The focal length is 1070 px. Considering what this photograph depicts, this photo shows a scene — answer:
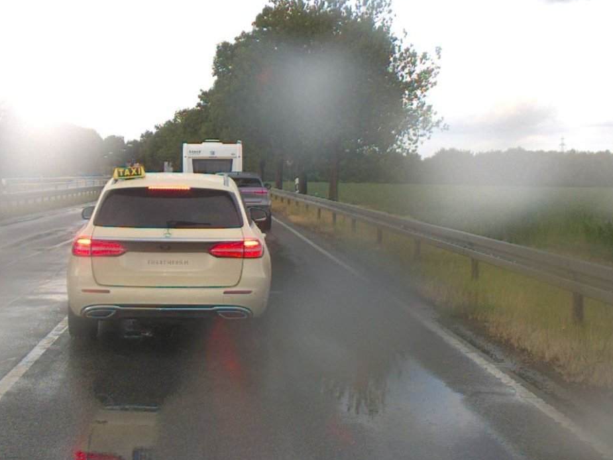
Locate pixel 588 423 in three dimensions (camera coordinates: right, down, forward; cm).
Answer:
(174, 114, 681)

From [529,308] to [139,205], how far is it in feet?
15.2

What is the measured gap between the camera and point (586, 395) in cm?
762

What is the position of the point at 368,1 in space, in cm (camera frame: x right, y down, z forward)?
(329, -1162, 5682)

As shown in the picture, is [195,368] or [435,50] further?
[435,50]

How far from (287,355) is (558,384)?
2164mm

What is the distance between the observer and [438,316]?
11593mm

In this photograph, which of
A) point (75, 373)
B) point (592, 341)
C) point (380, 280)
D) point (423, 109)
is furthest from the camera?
point (423, 109)

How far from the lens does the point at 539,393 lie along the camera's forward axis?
300 inches

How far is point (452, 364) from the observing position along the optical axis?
28.9 ft

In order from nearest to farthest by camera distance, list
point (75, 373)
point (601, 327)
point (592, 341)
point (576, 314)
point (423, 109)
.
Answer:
point (75, 373)
point (592, 341)
point (601, 327)
point (576, 314)
point (423, 109)

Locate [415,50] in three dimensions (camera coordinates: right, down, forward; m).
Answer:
(5.88, -9.29, 57.96)

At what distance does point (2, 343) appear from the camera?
9398 mm

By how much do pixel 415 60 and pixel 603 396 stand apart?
51465 millimetres

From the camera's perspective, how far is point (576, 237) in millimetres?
32819

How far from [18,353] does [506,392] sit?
13.1ft

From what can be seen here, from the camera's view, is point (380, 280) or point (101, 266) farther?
point (380, 280)

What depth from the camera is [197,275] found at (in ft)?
28.9

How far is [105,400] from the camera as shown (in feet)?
28.8

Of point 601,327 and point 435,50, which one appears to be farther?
point 435,50

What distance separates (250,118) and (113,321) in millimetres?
65603

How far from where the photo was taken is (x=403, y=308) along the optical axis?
12433 millimetres

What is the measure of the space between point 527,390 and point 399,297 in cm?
547
